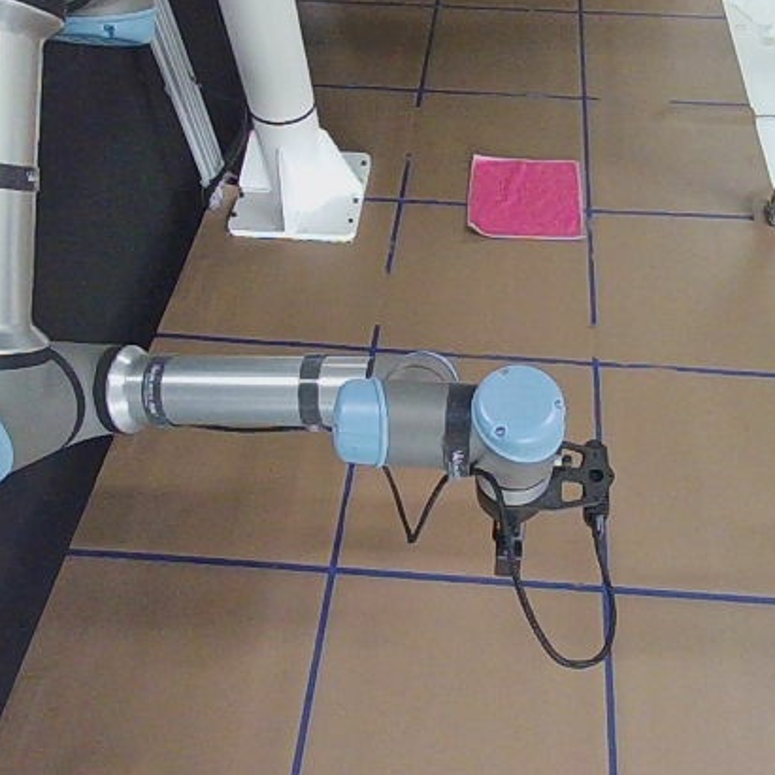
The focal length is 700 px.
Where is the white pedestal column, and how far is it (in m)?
(293, 181), 1.362 m
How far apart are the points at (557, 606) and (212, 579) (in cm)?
49.9
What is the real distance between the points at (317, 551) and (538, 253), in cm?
71.6
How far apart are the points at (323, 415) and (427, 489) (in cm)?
41.4
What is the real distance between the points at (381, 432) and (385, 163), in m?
1.113
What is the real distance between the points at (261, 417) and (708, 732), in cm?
69.2
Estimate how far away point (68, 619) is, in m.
0.980
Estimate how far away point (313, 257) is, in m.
1.386
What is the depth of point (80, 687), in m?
0.931
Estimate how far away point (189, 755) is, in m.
0.885
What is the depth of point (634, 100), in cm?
169.3
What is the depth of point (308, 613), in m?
0.982
